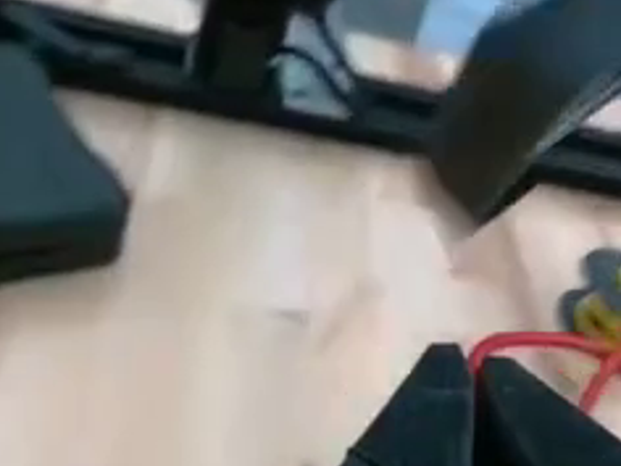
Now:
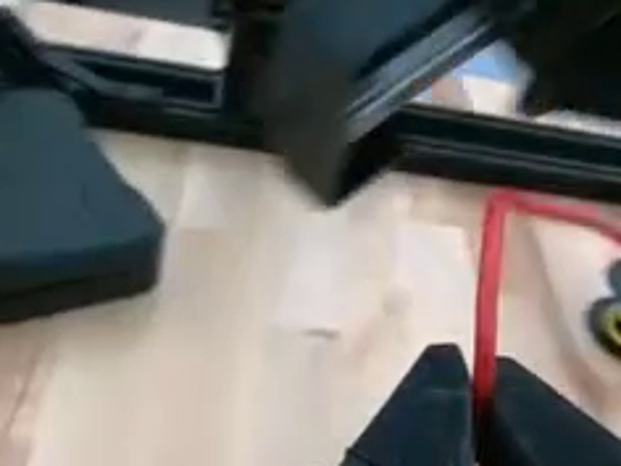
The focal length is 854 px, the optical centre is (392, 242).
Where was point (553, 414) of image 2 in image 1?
on the gripper
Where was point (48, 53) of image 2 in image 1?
[12, 8]
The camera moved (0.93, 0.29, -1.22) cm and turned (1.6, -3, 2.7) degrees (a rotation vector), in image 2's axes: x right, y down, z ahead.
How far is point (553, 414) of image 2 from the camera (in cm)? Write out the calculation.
Same point in image 1: it moves with the camera, so can't triangulate
Depth by eye: about 8.7 cm
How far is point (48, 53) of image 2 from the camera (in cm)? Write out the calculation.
Same point in image 1: (12, 8)
Lens distortion: small
Without the rotation = (12, 8) rotated by (-1.6, 3, -2.7) degrees = (57, 55)
Parallax in x = 57 - 48 = 9 px, too small to triangulate
Depth by eye: about 53.3 cm
